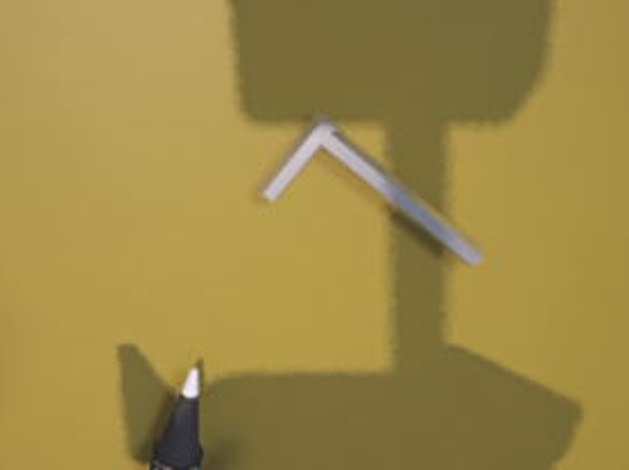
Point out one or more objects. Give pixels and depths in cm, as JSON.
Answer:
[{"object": "hex key", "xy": [372, 179], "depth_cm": 17.1}]

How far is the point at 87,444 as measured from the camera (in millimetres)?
208

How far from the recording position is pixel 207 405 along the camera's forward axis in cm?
20.6

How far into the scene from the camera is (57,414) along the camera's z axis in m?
0.201

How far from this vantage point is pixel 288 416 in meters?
0.213

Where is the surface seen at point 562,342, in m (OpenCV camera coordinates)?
(0.086, 0.039, 0.211)

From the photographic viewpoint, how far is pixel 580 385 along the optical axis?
0.221 meters

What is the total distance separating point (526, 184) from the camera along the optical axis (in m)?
0.184

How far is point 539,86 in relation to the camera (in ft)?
0.567

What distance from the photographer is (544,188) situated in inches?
7.31
